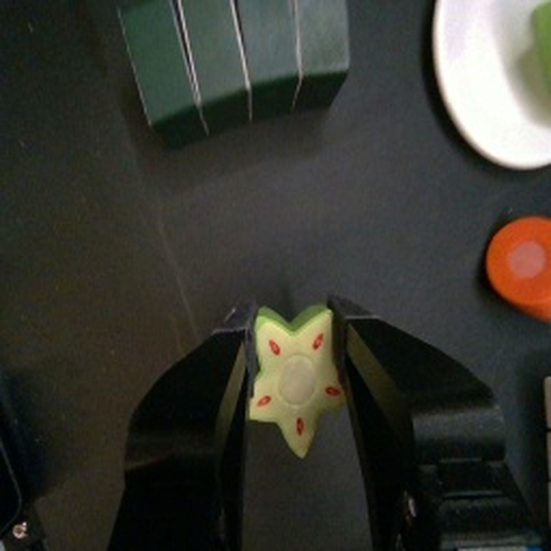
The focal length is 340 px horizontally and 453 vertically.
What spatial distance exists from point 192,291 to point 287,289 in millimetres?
50

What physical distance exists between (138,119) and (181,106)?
4.8 centimetres

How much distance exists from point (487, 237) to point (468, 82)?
6.4 cm

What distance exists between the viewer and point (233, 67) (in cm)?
13.9

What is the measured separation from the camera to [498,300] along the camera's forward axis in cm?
18.9

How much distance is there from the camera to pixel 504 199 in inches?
7.35

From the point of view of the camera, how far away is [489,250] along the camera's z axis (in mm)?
183

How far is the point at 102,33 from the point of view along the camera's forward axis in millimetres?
174

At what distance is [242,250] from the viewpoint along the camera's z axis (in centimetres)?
18.0

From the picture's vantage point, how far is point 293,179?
18.1 centimetres

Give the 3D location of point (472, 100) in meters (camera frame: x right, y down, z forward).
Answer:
(0.105, -0.071, 0.178)

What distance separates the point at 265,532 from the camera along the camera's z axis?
7.41 inches

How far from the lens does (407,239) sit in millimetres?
185

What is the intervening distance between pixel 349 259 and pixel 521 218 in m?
0.100

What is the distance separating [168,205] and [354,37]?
11.9 cm

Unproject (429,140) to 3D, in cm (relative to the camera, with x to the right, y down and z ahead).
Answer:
(8.4, -5.6, 18.4)

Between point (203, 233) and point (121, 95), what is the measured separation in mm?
68

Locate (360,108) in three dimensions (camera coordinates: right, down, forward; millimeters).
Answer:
(46, -68, 181)
